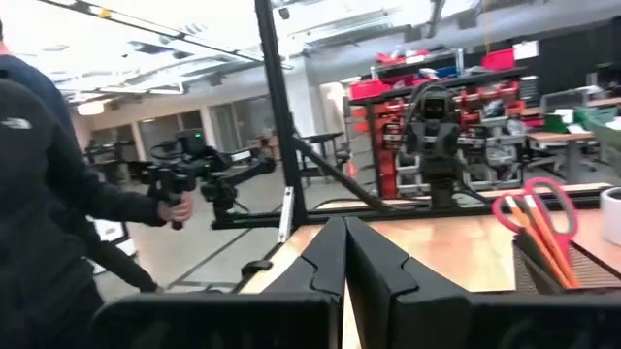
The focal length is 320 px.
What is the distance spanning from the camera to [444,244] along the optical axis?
58.9 cm

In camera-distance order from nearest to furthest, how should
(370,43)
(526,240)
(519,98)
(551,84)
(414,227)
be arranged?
(526,240)
(414,227)
(519,98)
(551,84)
(370,43)

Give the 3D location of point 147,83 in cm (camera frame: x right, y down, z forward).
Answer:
(-277.3, -154.5, 520.1)

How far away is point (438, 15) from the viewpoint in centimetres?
449.5

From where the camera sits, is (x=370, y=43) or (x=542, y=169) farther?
(x=370, y=43)

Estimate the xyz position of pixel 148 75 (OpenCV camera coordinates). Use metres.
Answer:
(-2.739, -1.691, 5.197)

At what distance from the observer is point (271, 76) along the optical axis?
2.519 ft

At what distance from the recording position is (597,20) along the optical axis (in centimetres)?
402.7

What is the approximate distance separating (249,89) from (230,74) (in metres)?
0.420

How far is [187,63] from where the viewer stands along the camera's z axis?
526.3 cm

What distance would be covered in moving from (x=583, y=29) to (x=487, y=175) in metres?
3.508

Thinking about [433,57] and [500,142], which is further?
[433,57]

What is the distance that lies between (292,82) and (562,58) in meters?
3.862

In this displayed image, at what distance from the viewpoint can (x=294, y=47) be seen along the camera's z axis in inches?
203.87

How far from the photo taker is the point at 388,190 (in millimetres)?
2731

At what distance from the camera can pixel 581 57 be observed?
12.909 feet

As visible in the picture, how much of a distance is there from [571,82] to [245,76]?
4735mm
